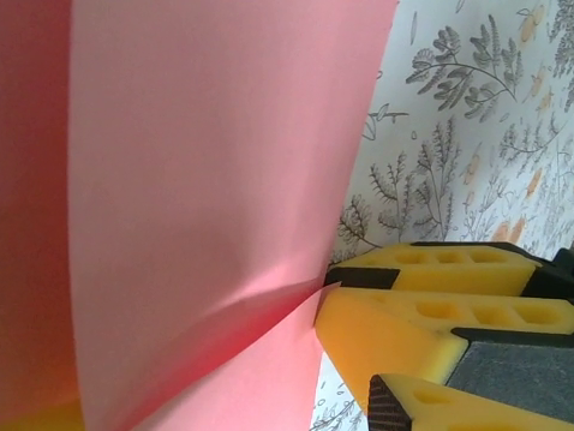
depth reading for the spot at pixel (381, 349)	11.7 cm
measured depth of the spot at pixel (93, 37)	6.5 cm
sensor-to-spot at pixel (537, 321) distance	11.9 cm
